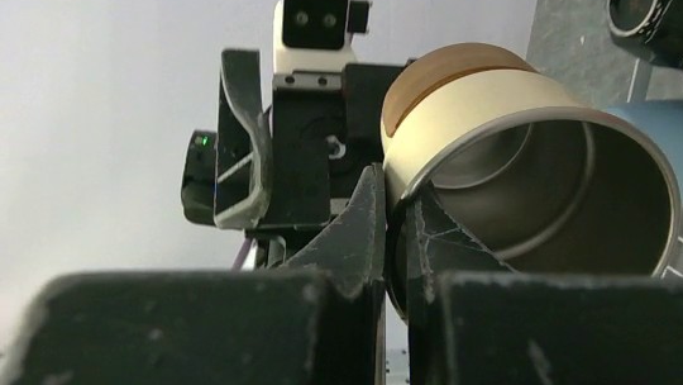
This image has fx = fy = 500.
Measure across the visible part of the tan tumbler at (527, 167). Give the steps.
Real size: about 9.6 cm
Edge pixels: (386, 96), (673, 241)
Size in pixels = sqrt((673 - 386)^2 + (241 - 96)^2) = 322 px
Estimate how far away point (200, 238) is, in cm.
81.1
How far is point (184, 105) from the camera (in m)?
0.758
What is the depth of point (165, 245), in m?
0.802
